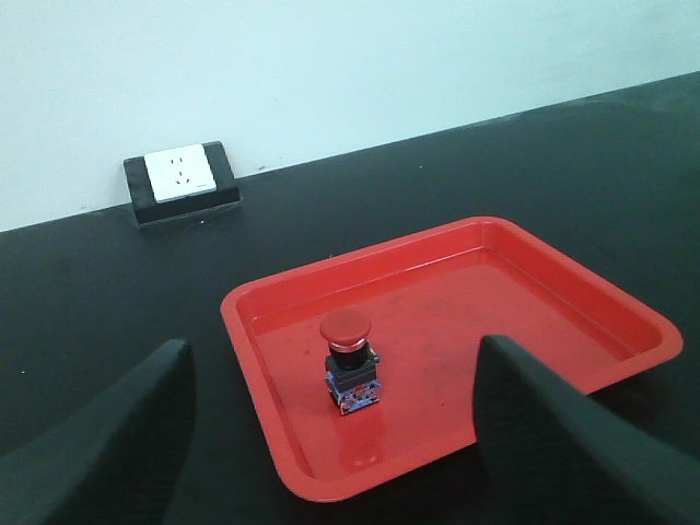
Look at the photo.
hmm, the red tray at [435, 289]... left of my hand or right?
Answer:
Right.
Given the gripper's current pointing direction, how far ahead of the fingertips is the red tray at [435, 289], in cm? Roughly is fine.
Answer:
~40 centimetres.
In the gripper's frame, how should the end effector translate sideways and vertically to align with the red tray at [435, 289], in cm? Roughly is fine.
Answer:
Right by 11 centimetres and down by 18 centimetres.
